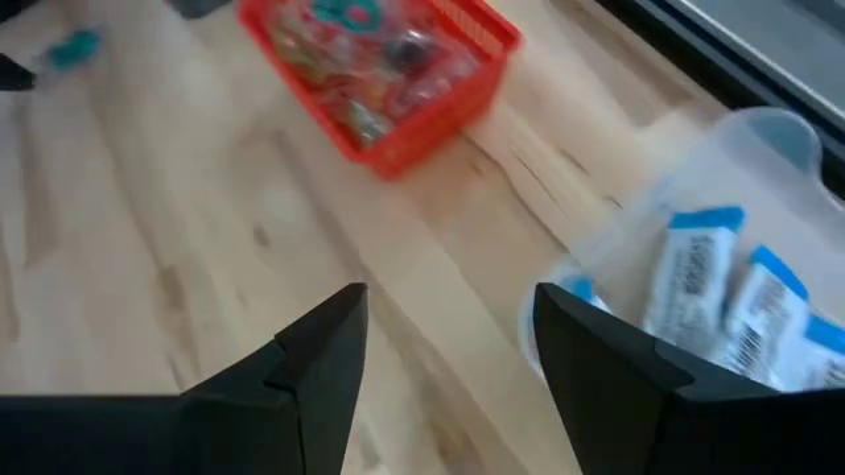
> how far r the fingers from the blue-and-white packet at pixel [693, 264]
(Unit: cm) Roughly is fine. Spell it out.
Fifteen centimetres.
